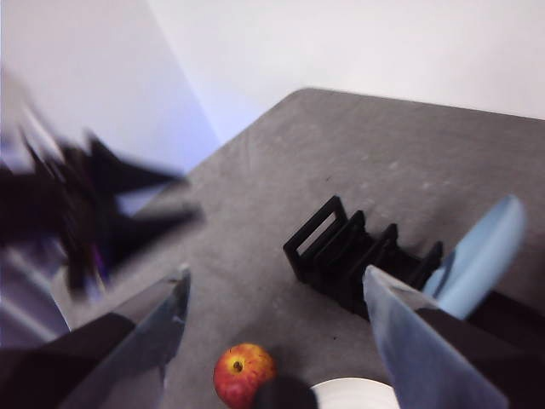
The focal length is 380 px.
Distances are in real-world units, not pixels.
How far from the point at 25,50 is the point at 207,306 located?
3.293 feet

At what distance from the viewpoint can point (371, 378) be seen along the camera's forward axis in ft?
1.466

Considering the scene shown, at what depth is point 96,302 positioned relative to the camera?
0.684 meters

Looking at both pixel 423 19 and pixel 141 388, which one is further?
pixel 423 19

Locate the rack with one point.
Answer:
(358,256)

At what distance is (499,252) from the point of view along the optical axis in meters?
0.311

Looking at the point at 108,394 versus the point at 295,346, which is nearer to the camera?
the point at 108,394

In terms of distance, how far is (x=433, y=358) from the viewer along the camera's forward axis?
89mm

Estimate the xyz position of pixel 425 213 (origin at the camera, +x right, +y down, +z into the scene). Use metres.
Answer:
(0.225, 0.016, 0.593)

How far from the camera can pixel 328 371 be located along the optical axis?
0.467 m

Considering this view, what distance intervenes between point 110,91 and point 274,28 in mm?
641

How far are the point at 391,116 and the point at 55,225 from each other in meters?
0.703

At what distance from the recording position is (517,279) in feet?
1.564

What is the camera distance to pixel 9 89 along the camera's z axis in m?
1.120

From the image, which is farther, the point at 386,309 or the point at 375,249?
the point at 375,249

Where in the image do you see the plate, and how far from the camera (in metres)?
[358, 396], 0.421 metres

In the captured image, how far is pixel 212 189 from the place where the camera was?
82.3 cm

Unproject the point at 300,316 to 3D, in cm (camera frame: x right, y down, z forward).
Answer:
(2.9, 15.8, 53.5)

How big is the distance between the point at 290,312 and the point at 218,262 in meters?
0.175
